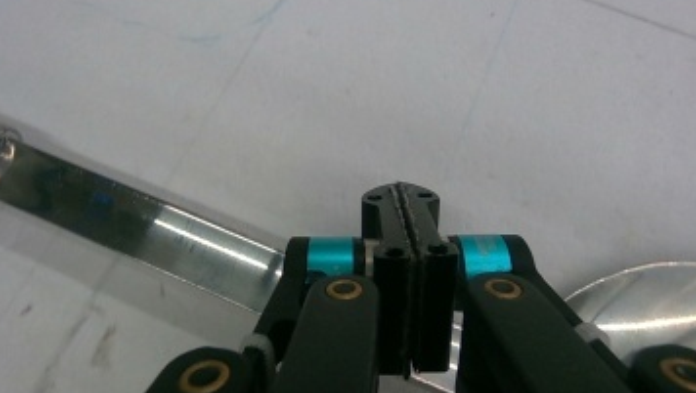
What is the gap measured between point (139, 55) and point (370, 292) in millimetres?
118

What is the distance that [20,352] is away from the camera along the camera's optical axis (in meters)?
0.113

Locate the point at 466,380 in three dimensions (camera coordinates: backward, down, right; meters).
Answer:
(-0.071, 0.031, 0.020)

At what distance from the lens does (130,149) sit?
130 mm

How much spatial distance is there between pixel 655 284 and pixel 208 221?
11.5 centimetres

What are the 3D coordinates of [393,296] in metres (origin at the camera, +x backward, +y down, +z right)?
(-0.076, 0.018, 0.008)

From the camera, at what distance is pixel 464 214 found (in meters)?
0.122

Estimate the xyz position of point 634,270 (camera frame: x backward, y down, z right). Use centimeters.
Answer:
(-10.9, 1.9, 7.4)

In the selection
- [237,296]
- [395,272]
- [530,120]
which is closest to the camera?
[395,272]

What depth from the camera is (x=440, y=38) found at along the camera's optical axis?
14.1 centimetres

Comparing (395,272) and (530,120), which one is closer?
(395,272)

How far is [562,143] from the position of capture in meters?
0.129

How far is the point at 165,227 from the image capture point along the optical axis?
4.70 inches

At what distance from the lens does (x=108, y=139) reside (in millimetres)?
131

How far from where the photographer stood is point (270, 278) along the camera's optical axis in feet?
0.323

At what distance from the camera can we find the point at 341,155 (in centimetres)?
12.8

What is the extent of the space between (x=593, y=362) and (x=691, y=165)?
0.354 ft

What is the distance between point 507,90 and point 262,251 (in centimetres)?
9.0

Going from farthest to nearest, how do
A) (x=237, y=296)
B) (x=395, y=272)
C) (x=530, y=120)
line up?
1. (x=530, y=120)
2. (x=237, y=296)
3. (x=395, y=272)

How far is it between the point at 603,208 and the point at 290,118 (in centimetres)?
9.7

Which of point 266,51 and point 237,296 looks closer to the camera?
point 237,296

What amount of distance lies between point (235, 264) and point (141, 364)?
3.7 centimetres

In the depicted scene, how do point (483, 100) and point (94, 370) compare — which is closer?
point (94, 370)
